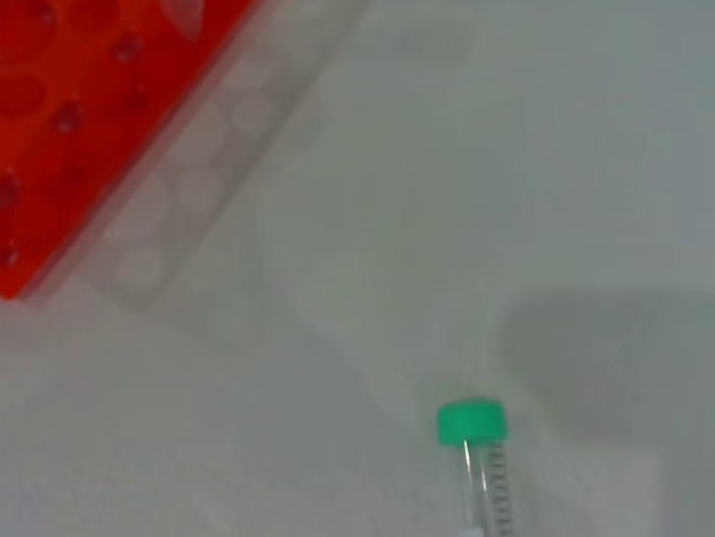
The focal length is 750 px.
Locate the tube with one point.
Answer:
[479, 478]

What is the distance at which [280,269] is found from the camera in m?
0.265

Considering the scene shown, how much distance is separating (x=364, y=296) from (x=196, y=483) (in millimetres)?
82

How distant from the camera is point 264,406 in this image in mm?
249

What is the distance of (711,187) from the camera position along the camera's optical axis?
280mm

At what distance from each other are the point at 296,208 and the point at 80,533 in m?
0.128

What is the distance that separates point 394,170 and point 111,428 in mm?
133

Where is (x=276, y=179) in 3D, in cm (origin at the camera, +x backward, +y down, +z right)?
(-27.8, -3.3, -3.0)

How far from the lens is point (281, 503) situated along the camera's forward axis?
0.241m

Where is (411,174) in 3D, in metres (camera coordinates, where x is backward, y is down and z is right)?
(-0.281, -0.035, 0.020)

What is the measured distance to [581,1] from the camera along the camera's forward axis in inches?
12.27

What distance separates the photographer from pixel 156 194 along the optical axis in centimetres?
27.7

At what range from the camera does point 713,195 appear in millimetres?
279

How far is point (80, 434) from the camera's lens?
0.807ft

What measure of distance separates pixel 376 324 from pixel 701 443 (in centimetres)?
11.3
